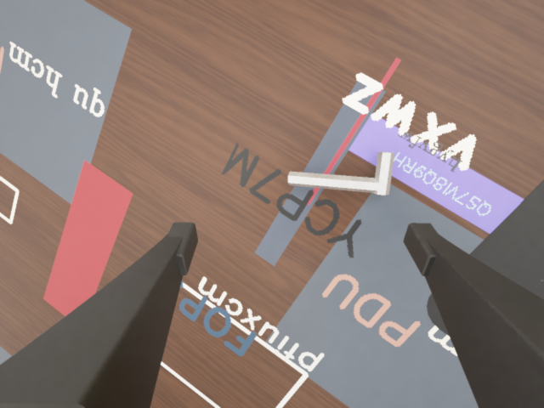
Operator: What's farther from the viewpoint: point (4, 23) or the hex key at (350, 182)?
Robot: point (4, 23)
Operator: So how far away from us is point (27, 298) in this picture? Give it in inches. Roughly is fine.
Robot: about 9 inches
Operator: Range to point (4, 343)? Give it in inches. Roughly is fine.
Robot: about 10 inches
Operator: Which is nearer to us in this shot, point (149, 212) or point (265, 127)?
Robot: point (265, 127)
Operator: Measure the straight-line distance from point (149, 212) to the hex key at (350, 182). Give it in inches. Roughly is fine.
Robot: about 5 inches
